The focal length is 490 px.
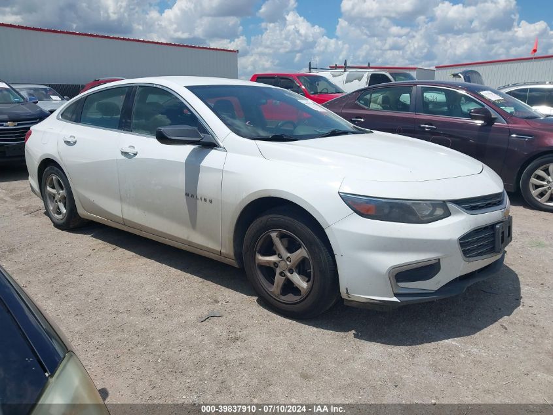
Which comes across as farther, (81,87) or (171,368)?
(81,87)

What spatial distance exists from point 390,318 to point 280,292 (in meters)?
0.79

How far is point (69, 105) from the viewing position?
5.12 meters

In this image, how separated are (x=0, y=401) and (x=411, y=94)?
22.3 ft

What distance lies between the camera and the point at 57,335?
156 cm

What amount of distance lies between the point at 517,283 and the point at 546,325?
68 centimetres

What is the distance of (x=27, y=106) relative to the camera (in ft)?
30.2

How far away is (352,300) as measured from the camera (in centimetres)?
302

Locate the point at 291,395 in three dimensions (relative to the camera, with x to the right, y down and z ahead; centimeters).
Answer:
(8, 98, 257)

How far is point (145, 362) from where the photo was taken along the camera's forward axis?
9.41 feet

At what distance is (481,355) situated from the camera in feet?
9.55

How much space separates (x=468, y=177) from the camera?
3.31 m

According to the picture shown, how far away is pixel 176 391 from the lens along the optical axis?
8.56ft

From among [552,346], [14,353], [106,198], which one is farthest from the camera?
[106,198]

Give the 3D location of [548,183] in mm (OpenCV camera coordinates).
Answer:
(3307, -295, 5975)

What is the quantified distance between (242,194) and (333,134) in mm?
1136

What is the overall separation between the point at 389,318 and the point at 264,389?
1146 millimetres

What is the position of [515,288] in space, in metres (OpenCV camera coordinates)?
(1.86, 0.63, 3.82)

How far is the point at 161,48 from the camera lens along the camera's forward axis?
28.3 metres

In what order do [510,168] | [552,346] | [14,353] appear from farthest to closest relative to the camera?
[510,168]
[552,346]
[14,353]

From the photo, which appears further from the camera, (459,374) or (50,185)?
(50,185)

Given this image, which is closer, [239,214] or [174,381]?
[174,381]

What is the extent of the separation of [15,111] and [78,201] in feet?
16.2
